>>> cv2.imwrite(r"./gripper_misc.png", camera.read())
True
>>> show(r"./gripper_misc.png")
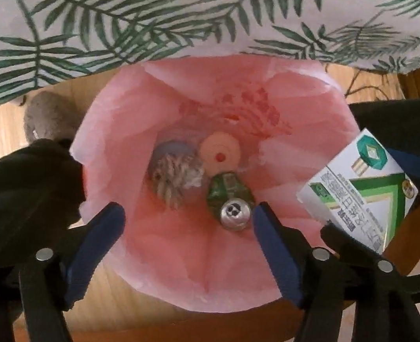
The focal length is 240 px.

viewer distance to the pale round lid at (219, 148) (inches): 17.5
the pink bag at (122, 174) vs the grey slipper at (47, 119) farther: grey slipper
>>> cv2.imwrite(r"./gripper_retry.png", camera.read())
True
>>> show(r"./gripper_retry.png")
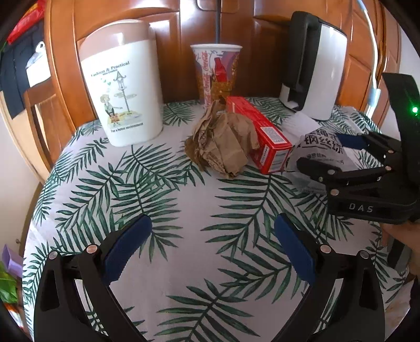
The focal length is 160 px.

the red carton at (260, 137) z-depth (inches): 6.8
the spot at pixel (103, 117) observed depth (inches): 7.2
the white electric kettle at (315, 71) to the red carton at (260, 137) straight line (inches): 8.5
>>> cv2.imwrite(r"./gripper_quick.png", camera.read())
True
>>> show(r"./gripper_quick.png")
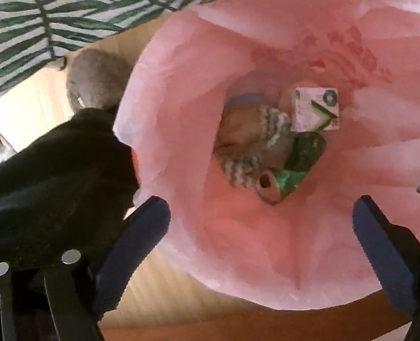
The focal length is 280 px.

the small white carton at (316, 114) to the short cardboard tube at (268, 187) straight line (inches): 5.0
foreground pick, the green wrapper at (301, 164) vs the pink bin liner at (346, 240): pink bin liner
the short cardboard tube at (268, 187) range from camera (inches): 14.8
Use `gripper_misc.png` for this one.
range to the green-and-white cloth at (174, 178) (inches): 17.1
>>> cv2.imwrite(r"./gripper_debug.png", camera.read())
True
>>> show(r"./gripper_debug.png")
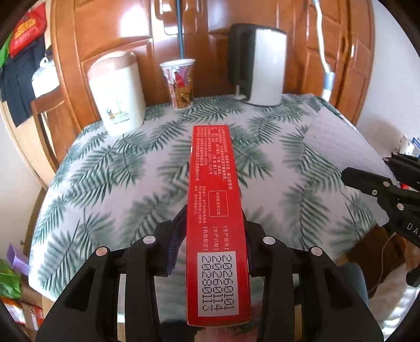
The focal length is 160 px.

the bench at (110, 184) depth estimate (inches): 8.9
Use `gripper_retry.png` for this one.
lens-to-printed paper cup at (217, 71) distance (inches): 8.8
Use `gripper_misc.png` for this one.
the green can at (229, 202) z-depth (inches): 15.9
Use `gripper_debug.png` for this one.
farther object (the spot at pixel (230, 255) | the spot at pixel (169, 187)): spot at pixel (169, 187)
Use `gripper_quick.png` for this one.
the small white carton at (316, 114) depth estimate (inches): 14.9
